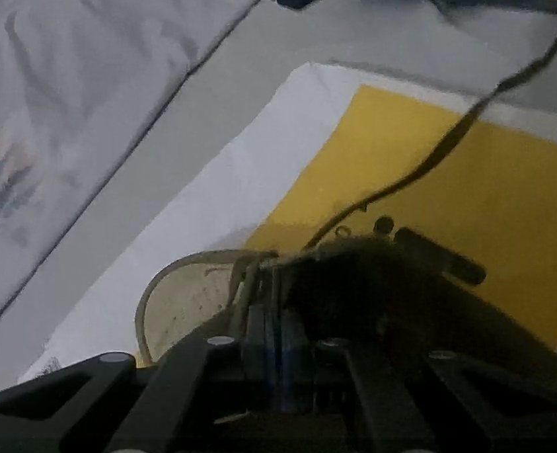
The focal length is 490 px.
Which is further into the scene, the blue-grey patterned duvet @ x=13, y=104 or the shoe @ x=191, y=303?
blue-grey patterned duvet
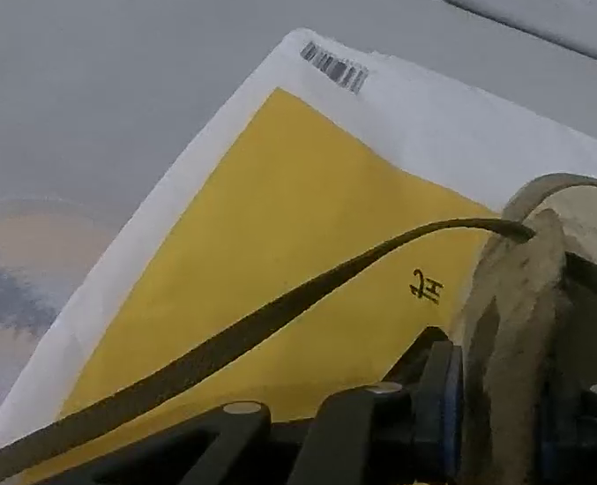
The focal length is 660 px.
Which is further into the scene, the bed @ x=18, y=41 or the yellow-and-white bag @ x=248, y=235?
bed
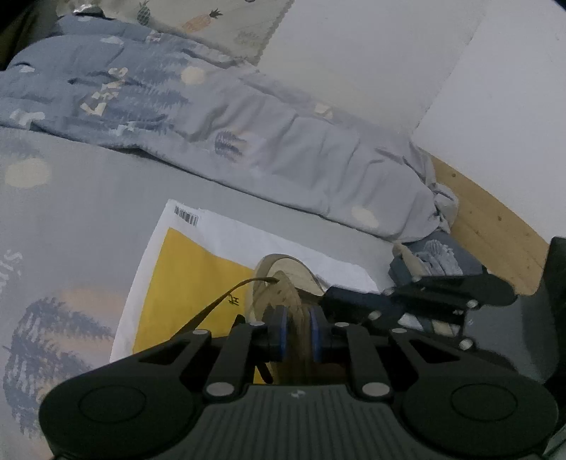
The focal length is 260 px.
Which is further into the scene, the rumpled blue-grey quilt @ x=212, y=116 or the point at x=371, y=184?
point at x=371, y=184
